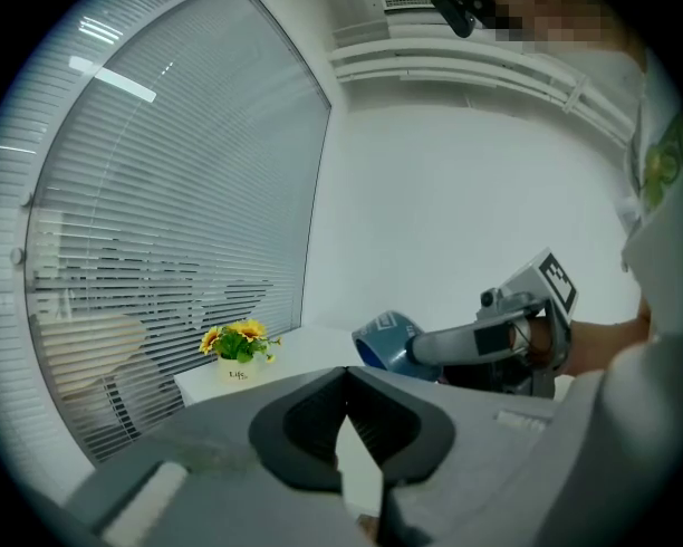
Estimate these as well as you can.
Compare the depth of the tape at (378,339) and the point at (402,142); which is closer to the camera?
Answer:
the tape at (378,339)
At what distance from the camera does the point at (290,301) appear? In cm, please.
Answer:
87.5 cm
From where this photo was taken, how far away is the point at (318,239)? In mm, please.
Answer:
967 mm
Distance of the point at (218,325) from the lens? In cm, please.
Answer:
49.3 cm
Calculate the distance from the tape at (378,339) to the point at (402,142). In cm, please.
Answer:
120.0 cm
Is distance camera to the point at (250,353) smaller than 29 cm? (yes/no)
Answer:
no
